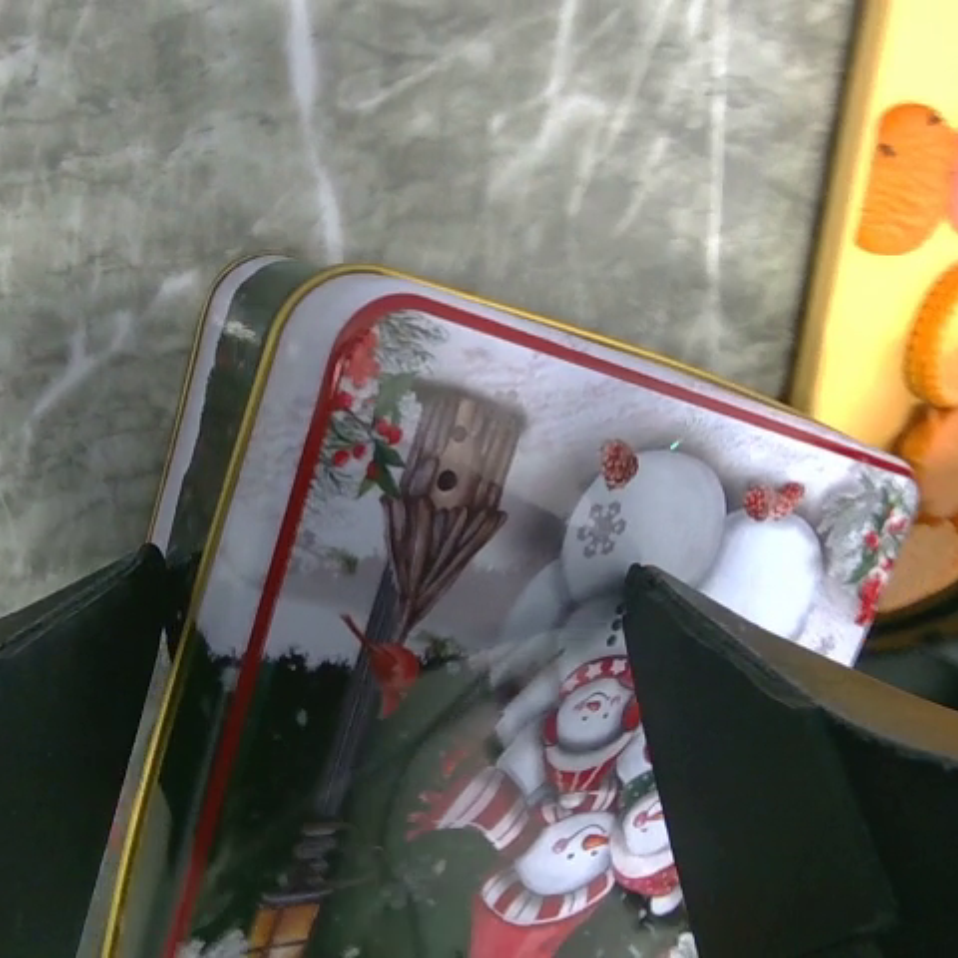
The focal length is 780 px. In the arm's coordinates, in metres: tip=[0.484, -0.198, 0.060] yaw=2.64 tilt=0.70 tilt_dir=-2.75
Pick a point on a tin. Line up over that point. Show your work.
Tin: at (398, 767)
Where the gripper would land: (397, 576)
Offset right in the image ~ -0.010 m
Offset up in the image ~ -0.025 m
Image right, in the arm's axes = (cos(yaw), sin(yaw)) = (cos(2.64), sin(2.64)) = (-0.877, 0.481)
Image up, in the arm's axes = (-sin(yaw), cos(yaw)) = (-0.481, -0.877)
Move = offset right * image right + offset up * image up = -0.010 * (-0.877, 0.481) + (-0.025) * (-0.481, -0.877) = (0.021, 0.017) m
Target = tip + move = (0.484, -0.198) + (0.021, 0.017) = (0.505, -0.181) m
Distance to move = sqrt(0.021**2 + 0.017**2) = 0.027 m
Lined up already (within 0.02 m)? 0.027 >= 0.02, so no
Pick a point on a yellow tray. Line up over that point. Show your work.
Yellow tray: at (939, 54)
Where the gripper would land: (397, 576)
Offset right in the image ~ 0.187 m
Offset up in the image ~ 0.108 m
Image right, in the arm's axes = (cos(yaw), sin(yaw)) = (cos(2.64), sin(2.64)) = (-0.877, 0.481)
Image up, in the arm's axes = (-sin(yaw), cos(yaw)) = (-0.481, -0.877)
Move = offset right * image right + offset up * image up = 0.187 * (-0.877, 0.481) + 0.108 * (-0.481, -0.877) = (-0.216, -0.005) m
Target = tip + move = (0.484, -0.198) + (-0.216, -0.005) = (0.268, -0.203) m
Distance to move = sqrt((-0.216)**2 + (-0.005)**2) = 0.216 m
Lined up already (within 0.02 m)? 0.216 >= 0.02, so no
